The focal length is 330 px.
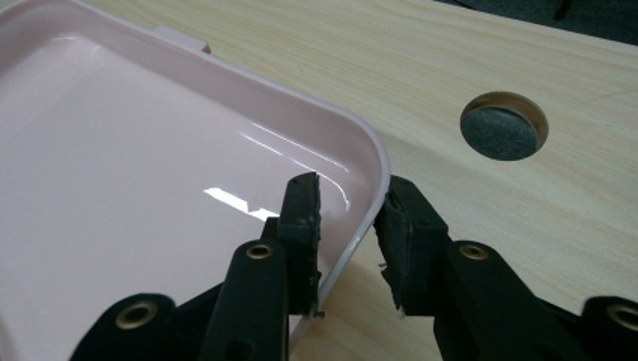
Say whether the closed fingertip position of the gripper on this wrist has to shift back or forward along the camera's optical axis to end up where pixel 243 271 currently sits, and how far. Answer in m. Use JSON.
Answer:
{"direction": "back", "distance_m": 0.046}

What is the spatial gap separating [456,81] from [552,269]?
0.13 meters

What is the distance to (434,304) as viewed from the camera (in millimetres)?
80

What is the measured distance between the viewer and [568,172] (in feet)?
0.60

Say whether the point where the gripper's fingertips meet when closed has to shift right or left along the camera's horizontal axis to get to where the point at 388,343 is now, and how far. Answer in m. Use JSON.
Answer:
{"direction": "right", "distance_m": 0.028}

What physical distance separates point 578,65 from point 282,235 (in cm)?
23.5

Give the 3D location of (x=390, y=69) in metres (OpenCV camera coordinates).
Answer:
(0.052, -0.079, 0.235)

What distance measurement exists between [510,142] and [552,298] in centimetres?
9.3

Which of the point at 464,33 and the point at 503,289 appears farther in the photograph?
the point at 464,33

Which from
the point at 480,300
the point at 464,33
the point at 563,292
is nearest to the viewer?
the point at 480,300

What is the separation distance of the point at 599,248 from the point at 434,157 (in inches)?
3.75

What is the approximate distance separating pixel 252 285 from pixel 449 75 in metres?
0.21

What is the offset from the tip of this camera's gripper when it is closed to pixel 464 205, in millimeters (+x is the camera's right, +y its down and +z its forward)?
(75, 8, 76)

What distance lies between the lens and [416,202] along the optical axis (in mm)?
87

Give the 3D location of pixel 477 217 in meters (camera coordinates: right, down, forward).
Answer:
(0.090, 0.021, 0.184)

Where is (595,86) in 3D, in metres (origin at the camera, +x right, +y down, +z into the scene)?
(0.171, -0.058, 0.200)

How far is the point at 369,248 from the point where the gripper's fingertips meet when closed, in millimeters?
86

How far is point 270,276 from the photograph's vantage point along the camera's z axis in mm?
65

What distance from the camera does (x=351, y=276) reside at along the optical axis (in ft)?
0.61

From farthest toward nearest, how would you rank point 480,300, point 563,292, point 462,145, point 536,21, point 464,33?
point 536,21 > point 464,33 > point 462,145 > point 563,292 > point 480,300

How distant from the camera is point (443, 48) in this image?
233mm

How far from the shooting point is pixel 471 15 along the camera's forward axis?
239 mm

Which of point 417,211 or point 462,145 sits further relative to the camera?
point 462,145

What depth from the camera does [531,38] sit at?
22.2cm

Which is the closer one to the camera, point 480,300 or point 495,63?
point 480,300

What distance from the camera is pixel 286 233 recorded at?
7.8cm

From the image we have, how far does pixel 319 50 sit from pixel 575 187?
0.19m
